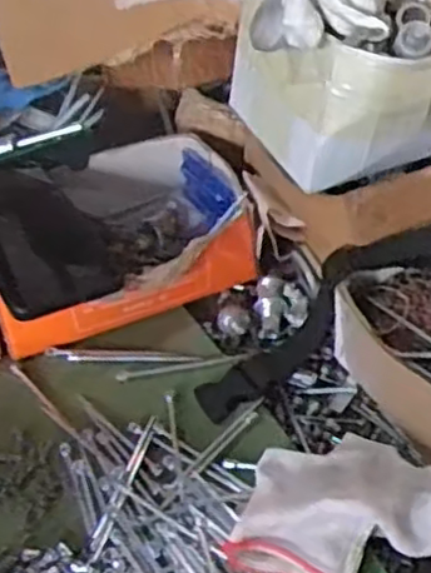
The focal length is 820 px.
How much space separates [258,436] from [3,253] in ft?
0.752

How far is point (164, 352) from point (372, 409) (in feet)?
0.480

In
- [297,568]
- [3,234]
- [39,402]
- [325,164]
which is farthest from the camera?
[3,234]

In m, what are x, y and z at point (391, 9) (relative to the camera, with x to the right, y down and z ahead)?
(0.095, -0.150, 0.444)

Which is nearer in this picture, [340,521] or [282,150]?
[340,521]

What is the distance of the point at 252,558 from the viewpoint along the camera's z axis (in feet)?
1.372

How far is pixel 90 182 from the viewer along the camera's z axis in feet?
2.170

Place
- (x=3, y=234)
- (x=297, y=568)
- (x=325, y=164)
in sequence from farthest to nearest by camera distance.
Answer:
(x=3, y=234), (x=325, y=164), (x=297, y=568)

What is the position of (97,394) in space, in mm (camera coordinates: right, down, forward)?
(-77, 70, 536)

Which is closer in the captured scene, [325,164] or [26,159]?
[325,164]

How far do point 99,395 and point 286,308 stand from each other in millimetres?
140

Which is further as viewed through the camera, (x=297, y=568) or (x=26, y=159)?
(x=26, y=159)

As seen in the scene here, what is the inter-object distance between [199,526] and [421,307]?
0.180 metres

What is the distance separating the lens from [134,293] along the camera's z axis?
1.827 ft

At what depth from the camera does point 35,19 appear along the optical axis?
56.5 centimetres

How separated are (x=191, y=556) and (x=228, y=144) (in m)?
0.321

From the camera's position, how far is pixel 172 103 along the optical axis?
740 millimetres

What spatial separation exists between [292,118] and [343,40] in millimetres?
63

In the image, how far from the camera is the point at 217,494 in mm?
465

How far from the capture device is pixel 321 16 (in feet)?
1.429

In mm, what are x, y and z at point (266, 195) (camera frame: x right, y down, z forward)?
(36, -64, 576)

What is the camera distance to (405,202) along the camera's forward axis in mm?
503

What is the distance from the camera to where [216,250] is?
566mm
